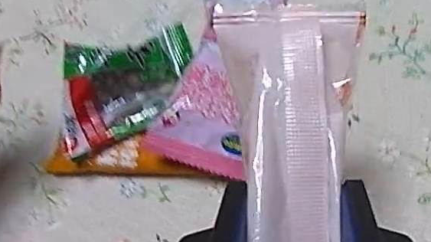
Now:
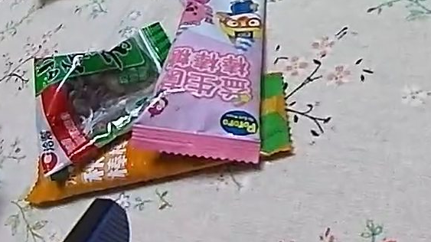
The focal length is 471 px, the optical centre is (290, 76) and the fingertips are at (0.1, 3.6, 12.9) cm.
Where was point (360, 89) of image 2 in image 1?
[345, 134]
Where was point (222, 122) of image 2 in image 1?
[222, 142]
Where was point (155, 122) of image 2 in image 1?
[167, 132]
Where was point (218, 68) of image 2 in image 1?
[227, 91]
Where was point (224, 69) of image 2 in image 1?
[232, 92]
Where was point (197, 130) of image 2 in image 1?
[201, 145]
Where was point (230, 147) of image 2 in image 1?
[226, 165]
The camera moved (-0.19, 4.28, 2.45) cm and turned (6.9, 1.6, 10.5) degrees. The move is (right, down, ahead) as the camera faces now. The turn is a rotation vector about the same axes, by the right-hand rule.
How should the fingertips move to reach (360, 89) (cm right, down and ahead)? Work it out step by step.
Match in image 1: (345, 134)
Lens distortion: small
With the camera's turn undone = (345, 134) rotated by (-6.9, -1.6, -10.5) degrees = (348, 182)
Shift in y = 182 − 89 = 93 px
Pixels from centre = 182 − 76 = 106 px
Depth = (focal length × move down − pixels from centre × move ahead) ÷ shift = (471 × 4.28 − 106 × 2.45) ÷ 93 = (2015.88 − 259.7) ÷ 93 = 1756.18 ÷ 93 = 18.9 cm
Right of the camera = (x − centre x) × depth ÷ focal length = (360 − 290) × 18.9 ÷ 471 = 2.8 cm
Down from the camera = (y − centre y) × depth ÷ focal length = (89 − 76) × 18.9 ÷ 471 = 0.5 cm
From the fingertips = (right, down, depth) − fingertips = (2.8, 0.5, 18.9) − (0.1, 3.6, 12.9) = (2.7, -3.1, 6.0) cm
Would closing now pinch that exact spot? no
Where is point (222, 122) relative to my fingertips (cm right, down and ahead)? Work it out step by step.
Match in image 1: (222, 142)
Lens distortion: small
With the camera's turn undone = (222, 142) rotated by (-6.9, -1.6, -10.5) degrees = (225, 214)
Shift in y = 214 − 122 = 92 px
Pixels from centre = 214 − 76 = 138 px
Depth = (focal length × move down − pixels from centre × move ahead) ÷ shift = (471 × 4.28 − 138 × 2.45) ÷ 92 = (2015.88 − 338.1) ÷ 92 = 1677.78 ÷ 92 = 18.2 cm
Right of the camera = (x − centre x) × depth ÷ focal length = (222 − 290) × 18.2 ÷ 471 = -2.6 cm
Down from the camera = (y − centre y) × depth ÷ focal length = (122 − 76) × 18.2 ÷ 471 = 1.8 cm
From the fingertips = (right, down, depth) − fingertips = (-2.6, 1.8, 18.2) − (0.1, 3.6, 12.9) = (-2.7, -1.8, 5.3) cm
Would closing now pinch that exact spot? no
